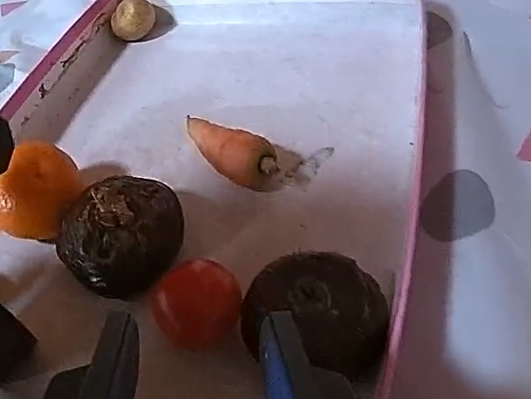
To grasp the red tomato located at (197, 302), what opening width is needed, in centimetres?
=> The red tomato located at (197, 302) is roughly 2.9 centimetres across.
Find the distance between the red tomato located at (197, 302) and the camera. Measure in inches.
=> Seen from the camera, the red tomato located at (197, 302) lies at a depth of 6.3 inches.
